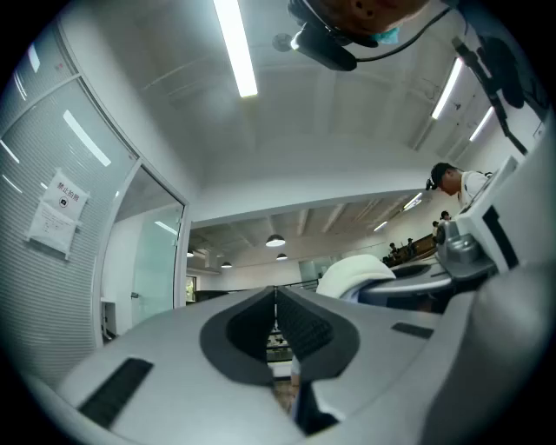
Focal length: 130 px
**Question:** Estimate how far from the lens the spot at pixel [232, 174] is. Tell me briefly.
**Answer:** The spot at pixel [232, 174] sits about 6.9 ft away.

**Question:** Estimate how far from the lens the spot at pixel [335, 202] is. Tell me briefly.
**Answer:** The spot at pixel [335, 202] sits about 6.0 ft away.

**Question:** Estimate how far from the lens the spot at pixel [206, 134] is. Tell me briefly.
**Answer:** The spot at pixel [206, 134] sits about 6.3 ft away.

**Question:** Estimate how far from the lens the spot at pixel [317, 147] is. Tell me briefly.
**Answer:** The spot at pixel [317, 147] sits about 7.3 ft away.

